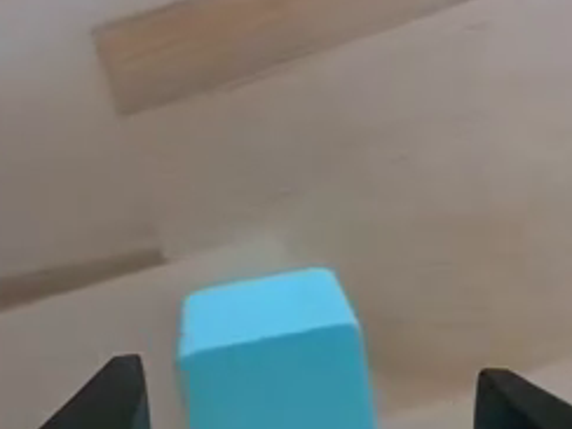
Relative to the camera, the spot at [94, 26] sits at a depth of 0.14m.
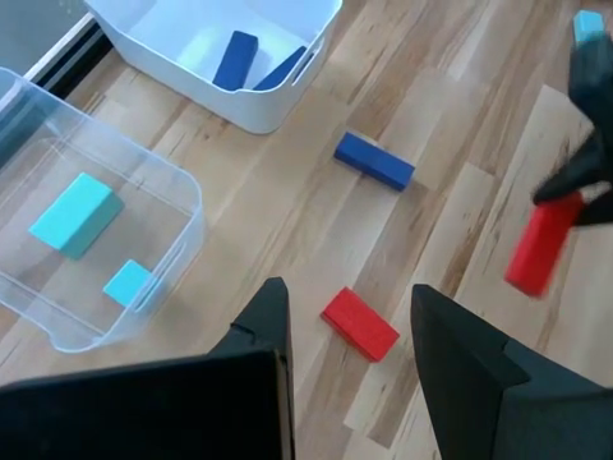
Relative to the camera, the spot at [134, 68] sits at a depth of 0.42m.
